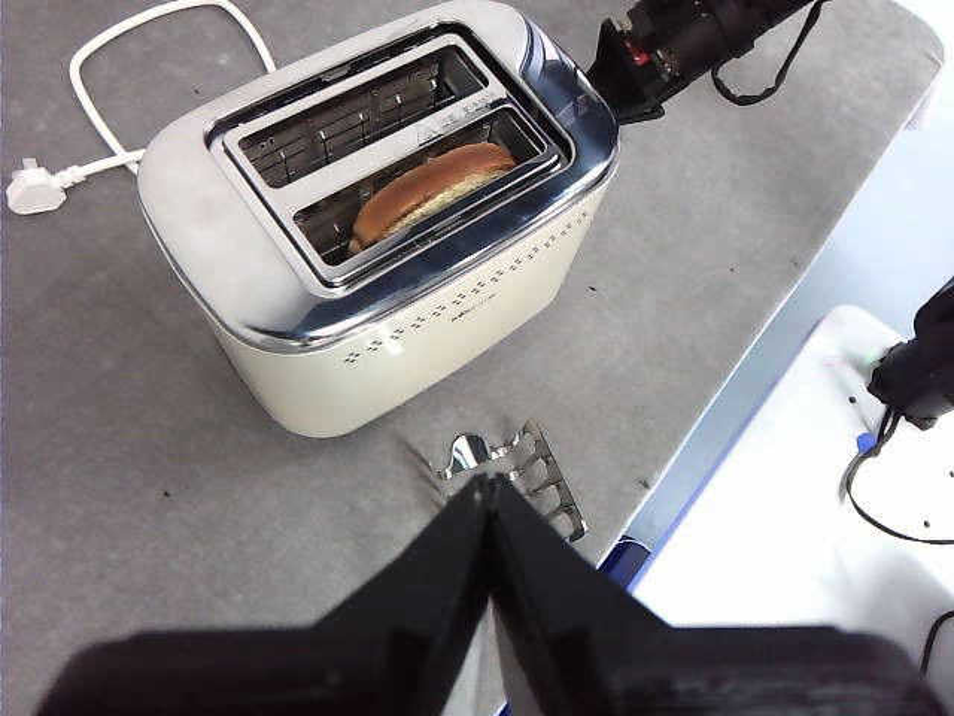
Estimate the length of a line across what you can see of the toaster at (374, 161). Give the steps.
True size ≈ 21.8 cm
Edge pixels: (309, 57), (490, 347)
Size in pixels = √((490 − 309)² + (347 − 57)²) = 342 px
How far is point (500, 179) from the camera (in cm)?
35.7
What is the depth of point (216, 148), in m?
0.345
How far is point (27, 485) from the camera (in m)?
0.439
